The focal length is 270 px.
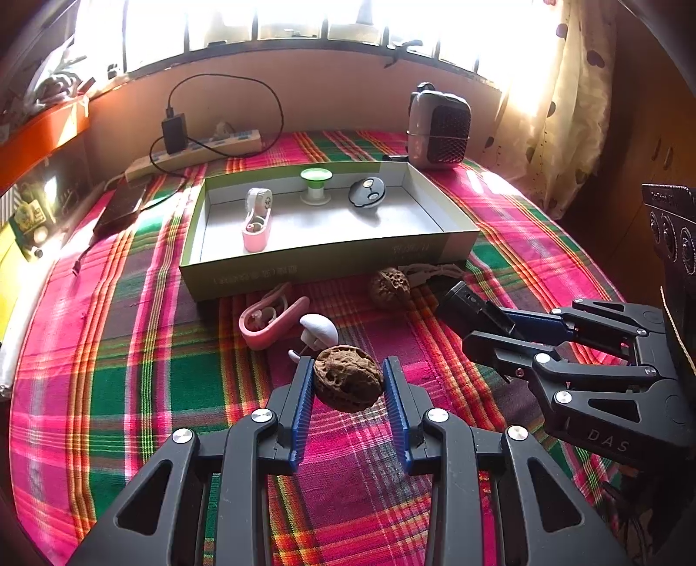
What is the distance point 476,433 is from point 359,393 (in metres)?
0.049

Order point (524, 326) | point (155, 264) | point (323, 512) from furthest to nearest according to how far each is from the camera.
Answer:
point (155, 264) > point (524, 326) > point (323, 512)

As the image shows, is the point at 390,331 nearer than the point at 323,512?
No

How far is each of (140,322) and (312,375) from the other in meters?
0.152

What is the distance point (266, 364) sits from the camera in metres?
0.152

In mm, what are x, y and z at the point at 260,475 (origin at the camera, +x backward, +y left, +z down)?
(-58, 23, 48)

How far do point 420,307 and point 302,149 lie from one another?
14.03 inches

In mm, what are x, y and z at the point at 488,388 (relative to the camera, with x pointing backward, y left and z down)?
(-151, -92, 60)

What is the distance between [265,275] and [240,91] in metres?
0.462

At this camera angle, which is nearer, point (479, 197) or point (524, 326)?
point (524, 326)

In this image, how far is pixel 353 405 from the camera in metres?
0.105

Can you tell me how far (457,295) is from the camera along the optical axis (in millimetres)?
142

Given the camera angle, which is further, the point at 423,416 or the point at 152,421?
the point at 152,421

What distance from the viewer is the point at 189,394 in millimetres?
132

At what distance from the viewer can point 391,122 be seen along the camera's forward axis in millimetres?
532

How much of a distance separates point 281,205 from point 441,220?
16.8cm

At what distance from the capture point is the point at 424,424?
0.075 m

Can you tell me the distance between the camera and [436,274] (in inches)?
8.05

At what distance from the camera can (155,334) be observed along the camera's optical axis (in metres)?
0.154

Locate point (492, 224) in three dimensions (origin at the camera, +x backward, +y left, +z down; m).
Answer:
(-0.290, -0.179, -0.089)

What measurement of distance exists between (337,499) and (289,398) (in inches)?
2.71

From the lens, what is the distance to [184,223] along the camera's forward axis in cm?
23.9

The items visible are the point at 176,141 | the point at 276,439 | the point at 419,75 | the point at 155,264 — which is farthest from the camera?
the point at 419,75
